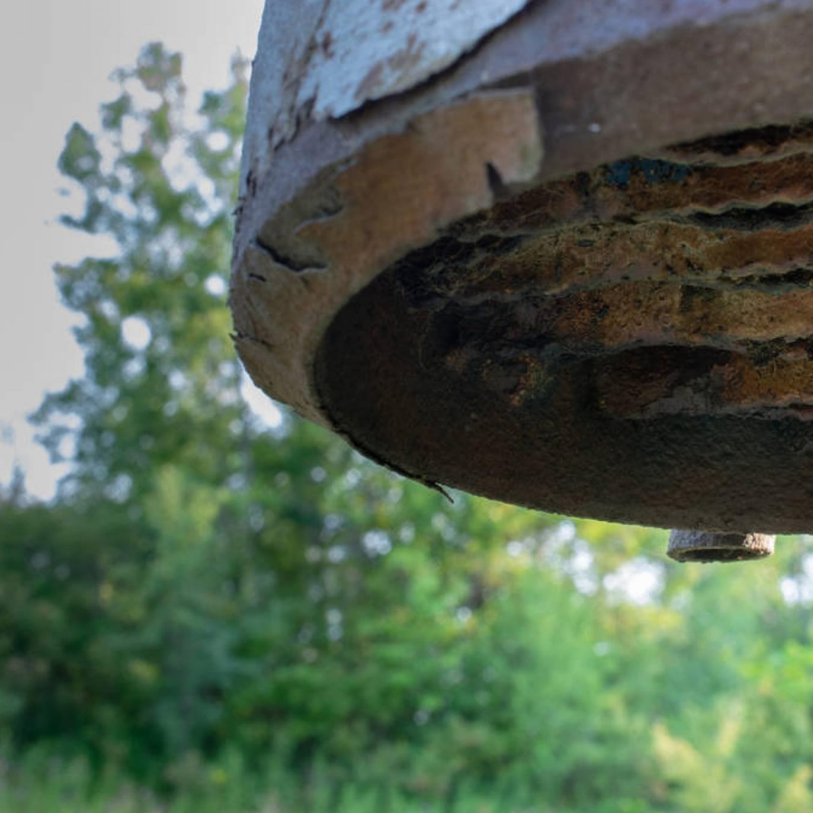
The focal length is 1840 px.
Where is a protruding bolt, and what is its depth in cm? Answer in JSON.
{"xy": [718, 546], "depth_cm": 49.3}
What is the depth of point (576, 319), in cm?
44.6
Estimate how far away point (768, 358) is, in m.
0.456
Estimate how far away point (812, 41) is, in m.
0.318
